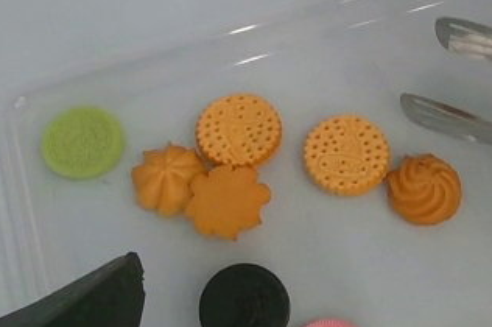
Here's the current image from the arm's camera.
Answer down or up: on screen, which way is the black cookie from the ridged orange swirl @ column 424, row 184?
down

Is the pale orange biscuit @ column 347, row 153 broader than 10 centimeters?
no

The ridged orange swirl is the destination. Which way should the pale orange biscuit be pushed: left or right?
right

So the gripper opens to 2 centimeters. Is the ridged orange swirl narrow enough for it?
no

To bring the black cookie to the ridged orange swirl, should the robot move it toward the left or the right side of the image?
right

